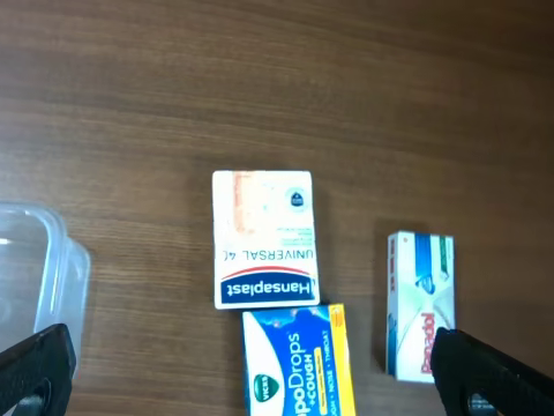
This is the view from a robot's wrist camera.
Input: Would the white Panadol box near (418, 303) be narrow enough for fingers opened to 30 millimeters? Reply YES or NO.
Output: NO
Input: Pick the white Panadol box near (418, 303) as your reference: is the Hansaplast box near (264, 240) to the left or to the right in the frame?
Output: left
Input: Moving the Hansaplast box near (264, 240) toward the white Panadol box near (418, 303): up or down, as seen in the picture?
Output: down
